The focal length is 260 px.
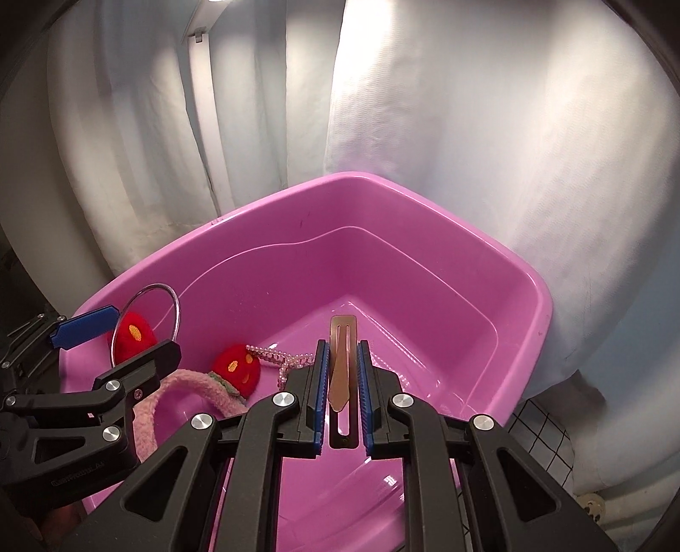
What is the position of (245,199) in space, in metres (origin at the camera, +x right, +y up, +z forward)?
(-0.173, 0.161, 0.425)

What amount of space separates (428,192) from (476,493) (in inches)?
11.97

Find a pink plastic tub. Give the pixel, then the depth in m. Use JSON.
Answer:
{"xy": [423, 204], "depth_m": 0.227}

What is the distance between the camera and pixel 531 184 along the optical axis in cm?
15.4

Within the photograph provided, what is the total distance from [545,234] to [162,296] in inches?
12.75

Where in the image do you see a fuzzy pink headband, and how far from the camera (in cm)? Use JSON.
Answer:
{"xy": [187, 382], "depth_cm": 20.5}

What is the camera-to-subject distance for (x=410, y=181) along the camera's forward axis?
269mm

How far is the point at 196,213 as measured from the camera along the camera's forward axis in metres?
0.40

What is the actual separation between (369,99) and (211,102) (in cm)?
23.2

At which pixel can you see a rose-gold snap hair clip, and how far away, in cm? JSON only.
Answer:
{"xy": [342, 348], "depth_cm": 12.2}

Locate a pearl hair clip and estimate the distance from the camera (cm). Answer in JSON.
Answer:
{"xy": [276, 355], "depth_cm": 29.0}

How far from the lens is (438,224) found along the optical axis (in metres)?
0.22

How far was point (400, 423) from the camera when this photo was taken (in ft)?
0.24

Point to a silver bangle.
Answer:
(176, 305)

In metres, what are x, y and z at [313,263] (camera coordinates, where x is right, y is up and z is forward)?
(-0.034, 0.031, 0.308)

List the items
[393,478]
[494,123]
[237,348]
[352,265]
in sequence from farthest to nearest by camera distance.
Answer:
1. [352,265]
2. [237,348]
3. [393,478]
4. [494,123]

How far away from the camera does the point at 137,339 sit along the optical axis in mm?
131

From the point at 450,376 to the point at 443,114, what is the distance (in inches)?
11.75

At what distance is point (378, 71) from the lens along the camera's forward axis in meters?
0.17

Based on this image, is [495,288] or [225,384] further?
[225,384]

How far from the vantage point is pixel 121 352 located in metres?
0.12

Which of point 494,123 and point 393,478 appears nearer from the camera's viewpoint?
point 494,123
